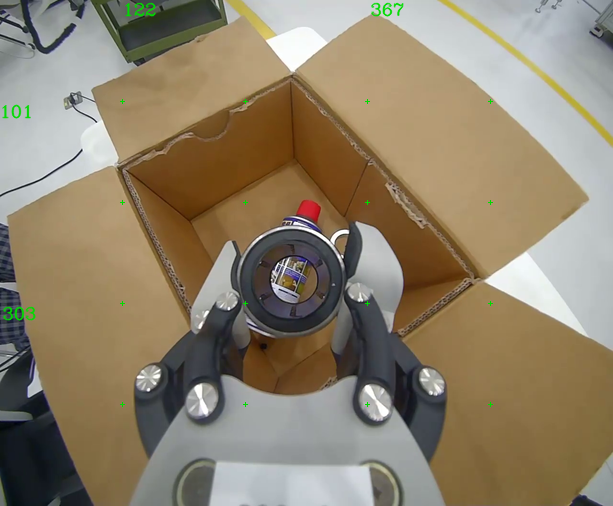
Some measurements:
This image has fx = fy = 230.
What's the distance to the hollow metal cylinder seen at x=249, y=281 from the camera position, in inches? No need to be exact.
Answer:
about 4 inches
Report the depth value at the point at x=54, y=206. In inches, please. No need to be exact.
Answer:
about 9 inches
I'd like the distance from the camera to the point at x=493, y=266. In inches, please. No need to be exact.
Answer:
about 7 inches
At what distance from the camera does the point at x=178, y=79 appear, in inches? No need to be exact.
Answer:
about 11 inches
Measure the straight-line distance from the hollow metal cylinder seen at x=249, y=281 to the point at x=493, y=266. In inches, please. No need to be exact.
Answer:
about 8 inches
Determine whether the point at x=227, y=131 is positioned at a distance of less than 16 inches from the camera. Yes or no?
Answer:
yes
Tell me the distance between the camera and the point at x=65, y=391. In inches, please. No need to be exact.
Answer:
about 6 inches
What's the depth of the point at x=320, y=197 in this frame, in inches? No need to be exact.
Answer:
about 15 inches
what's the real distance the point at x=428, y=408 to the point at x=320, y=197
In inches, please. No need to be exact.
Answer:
about 14 inches
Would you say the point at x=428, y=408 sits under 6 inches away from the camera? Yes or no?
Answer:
yes
